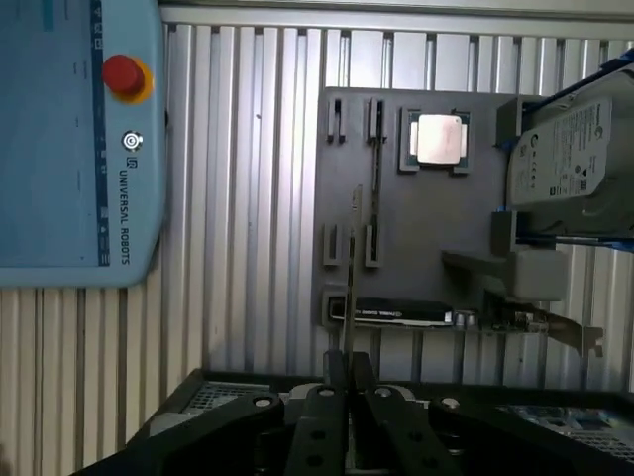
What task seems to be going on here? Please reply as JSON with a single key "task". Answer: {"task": "handling computer parts on a grey fixture with a robot gripper"}
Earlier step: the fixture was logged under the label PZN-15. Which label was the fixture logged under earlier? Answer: The fixture was logged under the label PZN-15.
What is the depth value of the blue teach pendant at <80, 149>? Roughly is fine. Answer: ~33 cm
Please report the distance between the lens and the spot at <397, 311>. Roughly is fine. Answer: ~28 cm
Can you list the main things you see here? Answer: Teach pendant, processor, hard drive, grey holder board, thin upright parts, black gripper, ridged metal table
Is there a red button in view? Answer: Yes, there is.
